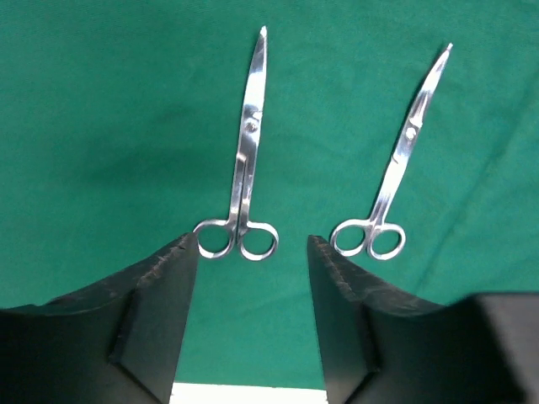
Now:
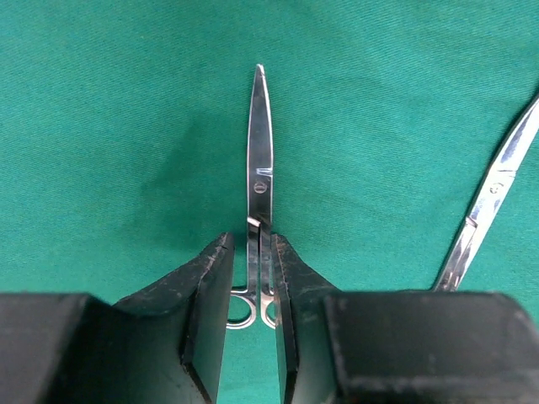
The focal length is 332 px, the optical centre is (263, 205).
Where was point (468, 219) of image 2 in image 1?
[392, 160]
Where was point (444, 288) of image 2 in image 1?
[377, 215]
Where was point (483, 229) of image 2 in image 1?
[403, 167]
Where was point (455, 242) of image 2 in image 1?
[383, 179]
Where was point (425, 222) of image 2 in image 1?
[364, 161]
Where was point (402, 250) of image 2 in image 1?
[347, 184]
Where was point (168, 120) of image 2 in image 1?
[176, 66]
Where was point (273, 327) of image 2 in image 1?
[245, 258]
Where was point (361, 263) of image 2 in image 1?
[317, 196]
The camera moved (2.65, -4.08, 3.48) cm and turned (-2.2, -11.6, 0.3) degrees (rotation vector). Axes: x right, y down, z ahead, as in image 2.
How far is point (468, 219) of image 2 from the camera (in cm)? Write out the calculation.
Match in image 1: (392, 160)
Lens distortion: small
Without the rotation = (392, 160) rotated by (2.2, 11.6, -0.3) degrees = (478, 140)
Disparity in y = 140 - 219 = -79 px
Pixels from centre = 140 - 205 = -65 px
Depth = (focal length · move down - pixels from centre · move ahead) / disparity = (332 · (-4.08) - (-65) · 3.48) / (-79) = (-1354.56 - (-226.2)) / (-79) = -1128.36 / (-79) = 14.3 cm
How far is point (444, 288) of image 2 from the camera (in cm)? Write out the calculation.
Match in image 1: (377, 215)
Lens distortion: small
Without the rotation = (377, 215) rotated by (2.2, 11.6, -0.3) degrees = (459, 202)
Disparity in y = 202 - 288 = -86 px
Pixels from centre = 202 - 205 = -3 px
Depth = (focal length · move down - pixels from centre · move ahead) / disparity = (332 · (-4.08) - (-3) · 3.48) / (-86) = (-1354.56 - (-10.44)) / (-86) = -1344.12 / (-86) = 15.6 cm
